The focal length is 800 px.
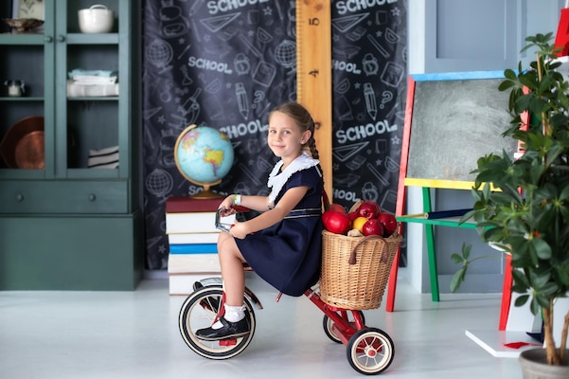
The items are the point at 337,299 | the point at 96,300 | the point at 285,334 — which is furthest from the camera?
the point at 96,300

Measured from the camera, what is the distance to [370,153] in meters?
5.56

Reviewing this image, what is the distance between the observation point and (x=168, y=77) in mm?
5471

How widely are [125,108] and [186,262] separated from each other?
106cm

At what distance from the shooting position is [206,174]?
511 cm

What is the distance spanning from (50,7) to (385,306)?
2.79m

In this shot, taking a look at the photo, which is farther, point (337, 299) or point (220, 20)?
point (220, 20)

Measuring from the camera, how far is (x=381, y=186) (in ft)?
18.3

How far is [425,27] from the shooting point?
4.99 meters

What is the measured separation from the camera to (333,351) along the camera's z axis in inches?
148

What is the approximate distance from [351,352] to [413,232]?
2097mm

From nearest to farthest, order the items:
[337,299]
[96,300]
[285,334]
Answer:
[337,299] < [285,334] < [96,300]

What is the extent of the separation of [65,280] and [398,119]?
2.47 m

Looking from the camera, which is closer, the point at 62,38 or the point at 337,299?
the point at 337,299

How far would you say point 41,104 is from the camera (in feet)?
17.7

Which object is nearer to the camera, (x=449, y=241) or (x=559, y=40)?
(x=559, y=40)

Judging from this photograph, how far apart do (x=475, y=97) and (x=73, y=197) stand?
2561mm

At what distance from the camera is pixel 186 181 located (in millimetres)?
5532

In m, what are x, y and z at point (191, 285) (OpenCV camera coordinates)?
(-0.58, 0.61, 5.04)

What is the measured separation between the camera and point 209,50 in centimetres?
547

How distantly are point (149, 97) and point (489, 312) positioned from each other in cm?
265

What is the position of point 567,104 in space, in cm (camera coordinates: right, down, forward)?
(95, -28, 269)

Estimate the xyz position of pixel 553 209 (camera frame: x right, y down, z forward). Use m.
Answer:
(0.85, 0.06, 2.53)
